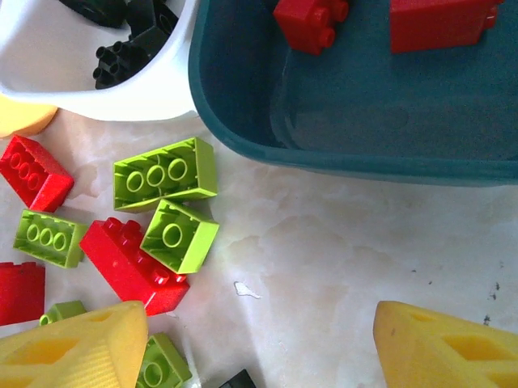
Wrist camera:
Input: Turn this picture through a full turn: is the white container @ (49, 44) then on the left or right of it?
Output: left
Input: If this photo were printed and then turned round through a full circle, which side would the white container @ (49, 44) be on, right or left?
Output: left
